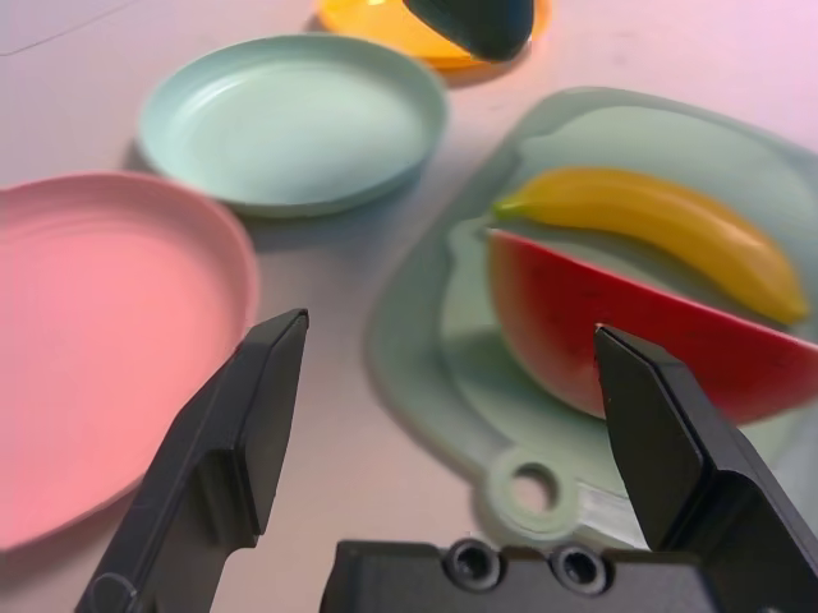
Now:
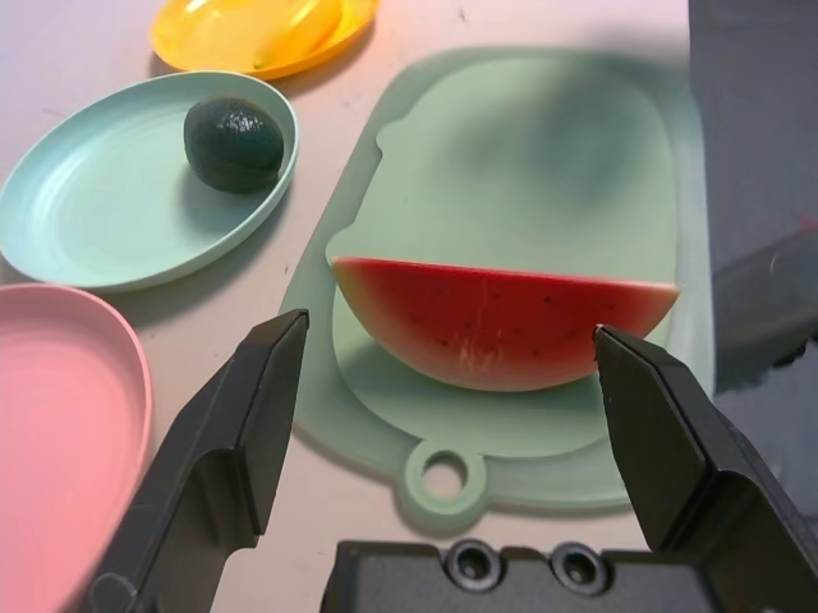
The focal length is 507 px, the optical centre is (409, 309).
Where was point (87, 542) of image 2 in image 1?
[155, 438]
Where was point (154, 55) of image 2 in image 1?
[315, 15]
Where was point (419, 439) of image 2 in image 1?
[512, 444]
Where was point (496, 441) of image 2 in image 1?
[593, 467]
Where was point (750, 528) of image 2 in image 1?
on the gripper
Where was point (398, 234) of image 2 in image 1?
hidden
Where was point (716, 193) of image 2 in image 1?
hidden
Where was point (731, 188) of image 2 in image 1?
hidden
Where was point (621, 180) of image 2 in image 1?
hidden
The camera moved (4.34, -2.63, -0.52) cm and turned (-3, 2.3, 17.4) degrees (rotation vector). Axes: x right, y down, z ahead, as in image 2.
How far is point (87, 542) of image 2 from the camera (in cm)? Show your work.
Match in image 1: (155, 438)
Lens distortion: small
With the camera's turn undone = (155, 438) rotated by (3, -2.3, -17.4) degrees = (180, 486)
Parallax in x = 180 - 87 = 93 px
Pixels from centre = 180 - 409 = -229 px
Depth = (focal length × move right - pixels from centre × move ahead) / parallax = (507 × 4.34 - (-229) × (-0.52)) / 93 = (2200.38 - 119.08) / 93 = 2081.3 / 93 = 22.4 cm
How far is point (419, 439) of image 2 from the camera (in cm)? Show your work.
Match in image 1: (512, 444)
Lens distortion: small
With the camera's turn undone = (512, 444) rotated by (3, -2.3, -17.4) degrees = (521, 382)
Parallax in x = 521 - 419 = 102 px
Pixels from centre = 521 - 409 = 112 px
Depth = (focal length × move right - pixels from centre × move ahead) / parallax = (507 × 4.34 - 112 × (-0.52)) / 102 = (2200.38 - (-58.24)) / 102 = 2258.62 / 102 = 22.1 cm
